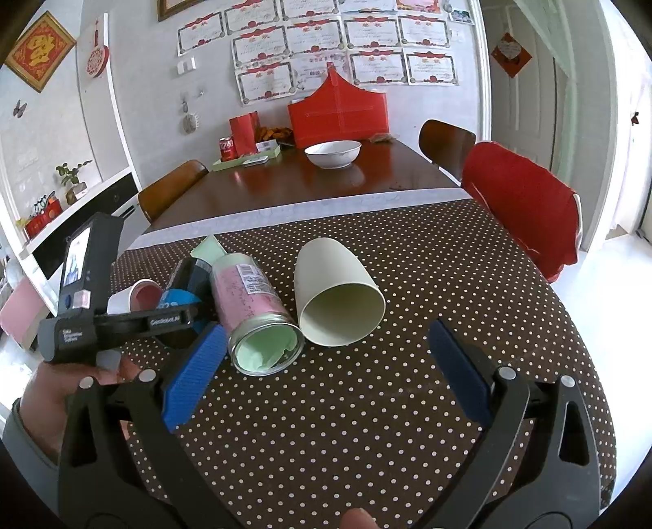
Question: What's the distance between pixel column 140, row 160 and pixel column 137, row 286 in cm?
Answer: It comes to 144.1 centimeters.

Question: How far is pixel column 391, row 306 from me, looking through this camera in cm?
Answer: It's roughly 26.9 centimeters from the lens.

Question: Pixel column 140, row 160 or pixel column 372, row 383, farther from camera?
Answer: Pixel column 140, row 160, it's more distant.

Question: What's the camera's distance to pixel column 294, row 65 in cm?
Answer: Looks like 95.3 centimeters.

